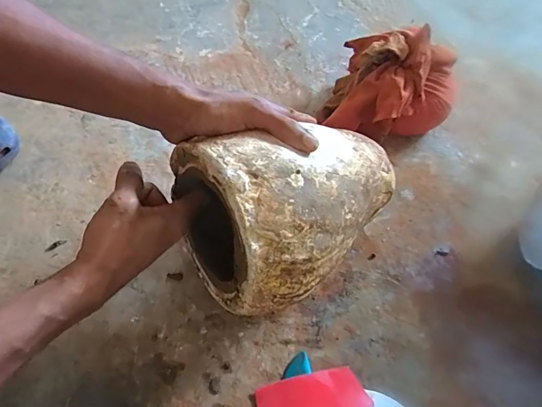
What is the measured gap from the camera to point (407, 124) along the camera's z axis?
1.937 ft

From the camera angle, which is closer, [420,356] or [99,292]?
[99,292]

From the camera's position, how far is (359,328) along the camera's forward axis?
0.447m

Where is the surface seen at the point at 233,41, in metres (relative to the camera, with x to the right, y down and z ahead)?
(-0.071, -0.302, 0.743)

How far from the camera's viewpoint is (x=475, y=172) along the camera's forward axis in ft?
1.934

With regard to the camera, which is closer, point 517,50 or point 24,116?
point 24,116

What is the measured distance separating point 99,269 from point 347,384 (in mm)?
263

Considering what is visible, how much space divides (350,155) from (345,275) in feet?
0.514

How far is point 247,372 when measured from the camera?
1.339 ft

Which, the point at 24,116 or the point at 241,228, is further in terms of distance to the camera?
the point at 24,116

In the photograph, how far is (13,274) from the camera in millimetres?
445

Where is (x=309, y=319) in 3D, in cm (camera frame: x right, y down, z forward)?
(4.3, 13.0, 44.6)

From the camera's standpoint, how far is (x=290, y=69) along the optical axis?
70.1 cm

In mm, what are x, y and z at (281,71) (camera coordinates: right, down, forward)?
(18, -231, 697)

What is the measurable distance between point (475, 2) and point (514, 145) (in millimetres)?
416

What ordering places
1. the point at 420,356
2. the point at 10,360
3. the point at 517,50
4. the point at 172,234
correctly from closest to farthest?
the point at 10,360 → the point at 172,234 → the point at 420,356 → the point at 517,50

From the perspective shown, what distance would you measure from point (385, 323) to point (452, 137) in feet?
1.103

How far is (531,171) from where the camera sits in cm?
58.9

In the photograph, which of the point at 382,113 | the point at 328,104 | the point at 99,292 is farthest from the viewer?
the point at 328,104

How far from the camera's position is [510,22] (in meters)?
0.832

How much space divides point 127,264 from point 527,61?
2.734ft

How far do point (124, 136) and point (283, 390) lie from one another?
15.93 inches

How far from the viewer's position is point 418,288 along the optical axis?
1.578 ft
